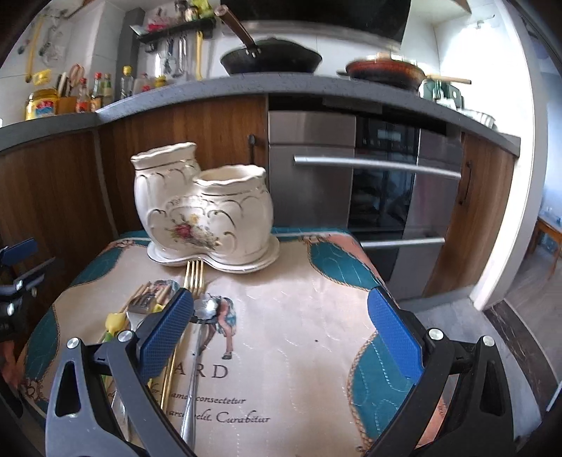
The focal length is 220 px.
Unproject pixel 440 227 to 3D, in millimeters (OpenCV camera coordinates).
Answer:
(529, -8, 557)

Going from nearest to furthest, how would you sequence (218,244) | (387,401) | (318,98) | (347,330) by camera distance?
1. (387,401)
2. (347,330)
3. (218,244)
4. (318,98)

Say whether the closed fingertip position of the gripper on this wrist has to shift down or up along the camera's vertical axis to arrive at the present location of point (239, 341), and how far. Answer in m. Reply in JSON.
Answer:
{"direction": "down", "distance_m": 0.060}

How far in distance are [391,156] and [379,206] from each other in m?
0.14

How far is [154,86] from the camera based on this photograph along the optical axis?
0.73 m

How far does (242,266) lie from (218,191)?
8.8 cm

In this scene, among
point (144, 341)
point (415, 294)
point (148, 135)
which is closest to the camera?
point (144, 341)

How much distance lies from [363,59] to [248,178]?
28.14 inches

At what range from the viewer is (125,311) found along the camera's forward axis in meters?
0.18

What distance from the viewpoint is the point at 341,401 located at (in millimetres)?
112

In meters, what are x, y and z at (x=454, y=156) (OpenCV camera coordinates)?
(0.525, -0.220, 0.456)

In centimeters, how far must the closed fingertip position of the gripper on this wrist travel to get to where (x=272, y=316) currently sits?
8.1

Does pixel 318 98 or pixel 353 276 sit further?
pixel 318 98

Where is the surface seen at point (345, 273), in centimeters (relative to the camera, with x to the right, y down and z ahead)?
(8.1, 5.2, 24.9)

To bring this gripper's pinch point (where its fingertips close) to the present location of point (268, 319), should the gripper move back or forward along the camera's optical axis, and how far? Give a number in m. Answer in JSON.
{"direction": "forward", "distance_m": 0.062}

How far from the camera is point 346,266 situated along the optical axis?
0.26m

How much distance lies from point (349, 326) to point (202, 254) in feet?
0.62

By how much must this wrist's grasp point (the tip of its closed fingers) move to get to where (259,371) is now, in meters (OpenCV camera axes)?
(-0.016, 0.073, 0.012)

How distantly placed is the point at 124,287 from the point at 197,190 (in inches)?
6.43

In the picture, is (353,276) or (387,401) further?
(353,276)

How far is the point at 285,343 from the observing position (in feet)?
0.55

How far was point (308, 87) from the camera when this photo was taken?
0.37 m

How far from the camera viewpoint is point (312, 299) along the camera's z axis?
0.705ft

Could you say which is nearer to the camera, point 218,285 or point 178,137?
point 218,285

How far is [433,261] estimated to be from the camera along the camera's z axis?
61.3cm

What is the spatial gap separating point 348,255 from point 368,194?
0.29m

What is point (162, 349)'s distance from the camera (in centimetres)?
6.9
